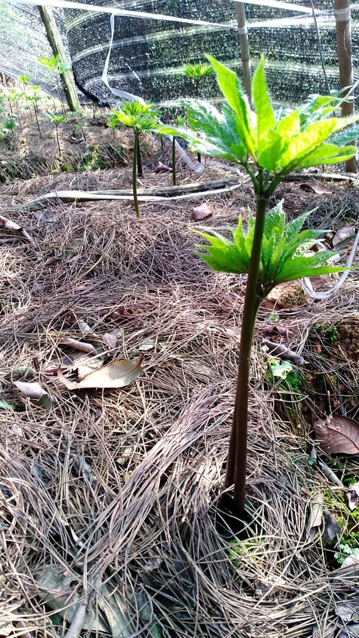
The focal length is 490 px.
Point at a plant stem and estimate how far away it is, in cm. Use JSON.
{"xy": [243, 365], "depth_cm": 44.6}
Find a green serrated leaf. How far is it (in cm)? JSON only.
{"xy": [262, 105], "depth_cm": 35.2}
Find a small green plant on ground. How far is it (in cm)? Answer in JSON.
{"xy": [138, 127], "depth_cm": 95.4}
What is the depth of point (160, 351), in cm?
71.5
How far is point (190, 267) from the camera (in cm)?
90.3
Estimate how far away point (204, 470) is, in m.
0.568
